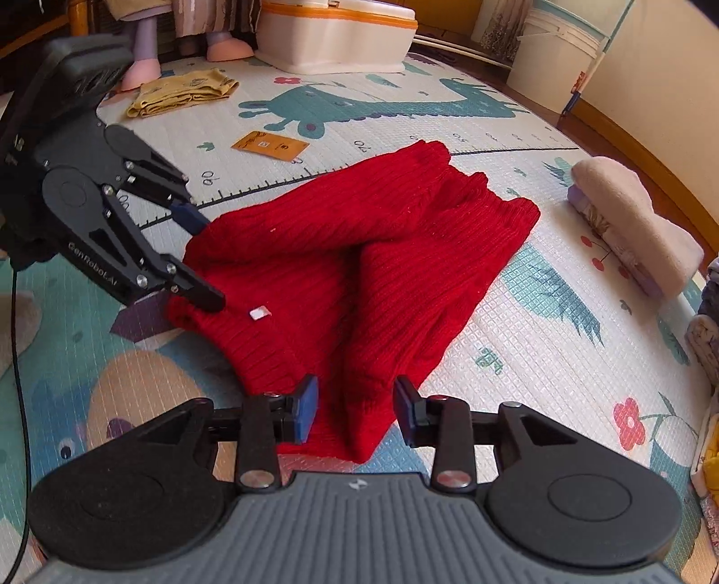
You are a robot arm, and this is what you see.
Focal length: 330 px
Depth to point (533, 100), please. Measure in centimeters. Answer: 101.0
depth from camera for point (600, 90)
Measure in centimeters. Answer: 95.3
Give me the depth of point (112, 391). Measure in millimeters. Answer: 179
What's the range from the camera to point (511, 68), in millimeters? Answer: 1126
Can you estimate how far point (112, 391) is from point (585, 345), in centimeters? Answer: 41.1
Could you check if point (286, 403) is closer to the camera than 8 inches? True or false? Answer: True
